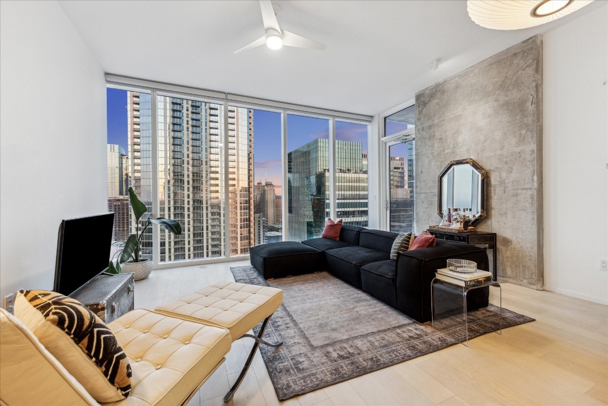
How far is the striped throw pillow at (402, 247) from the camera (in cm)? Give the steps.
Opposite edges: (407, 232), (394, 259)
True size ≈ 34.0 cm
Size in the image = sqrt((407 - 394)^2 + (259 - 232)^2) = 30 px
Focal length ≈ 270 px
Depth = focal length * true size / size in the image = 270 * 34.0 / 30 = 306.0 cm
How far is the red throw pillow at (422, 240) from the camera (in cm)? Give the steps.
Opposite edges: (409, 246), (435, 241)
True size ≈ 27.3 cm
Size in the image = sqrt((435 - 409)^2 + (246 - 241)^2) = 26 px
Depth = focal length * true size / size in the image = 270 * 27.3 / 26 = 283.5 cm
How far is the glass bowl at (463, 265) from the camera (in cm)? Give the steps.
Opposite edges: (446, 264), (477, 267)
True size ≈ 25.6 cm
Size in the image = sqrt((477 - 446)^2 + (267 - 264)^2) = 31 px
Depth = focal length * true size / size in the image = 270 * 25.6 / 31 = 223.0 cm
